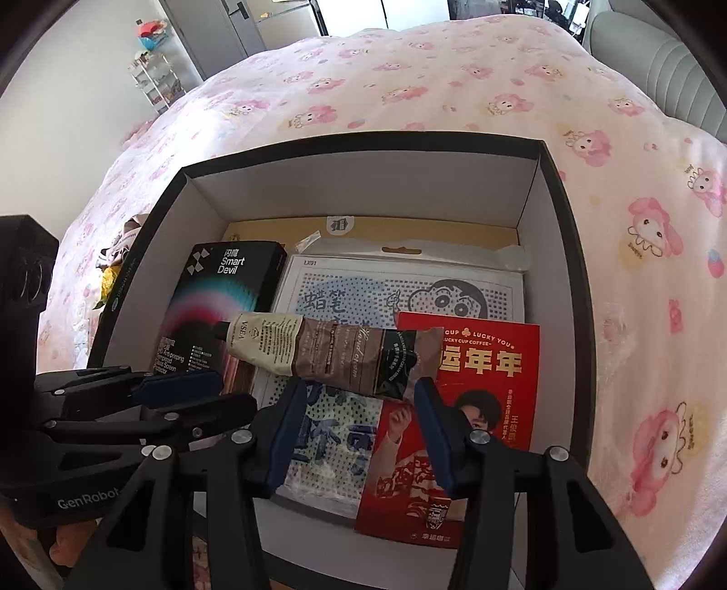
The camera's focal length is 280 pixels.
Input: What is the depth value of the surface at (136,179)? Answer in a sentence.
Output: That's 50.3 centimeters.
Input: Find the pink bedspread and give the pixel. If something is missing from the image, reply NOT_FOUND.
Output: (454,77)
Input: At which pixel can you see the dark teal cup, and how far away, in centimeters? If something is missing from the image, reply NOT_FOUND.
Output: NOT_FOUND
